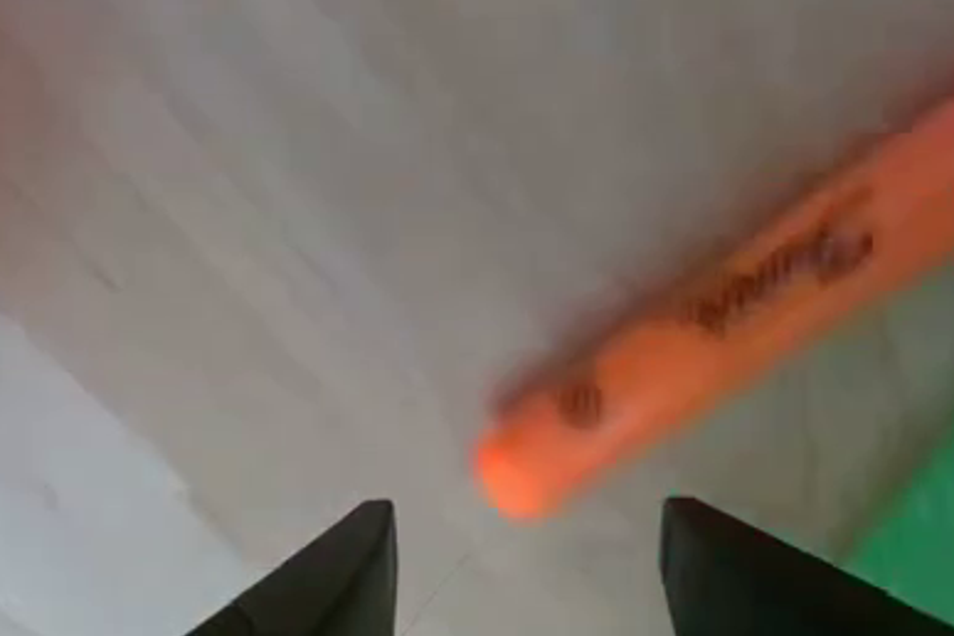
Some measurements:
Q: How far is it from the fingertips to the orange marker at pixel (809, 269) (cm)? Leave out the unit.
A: 5.5
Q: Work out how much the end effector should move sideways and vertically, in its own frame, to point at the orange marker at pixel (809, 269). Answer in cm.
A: 4.2 to the right, 3.3 up
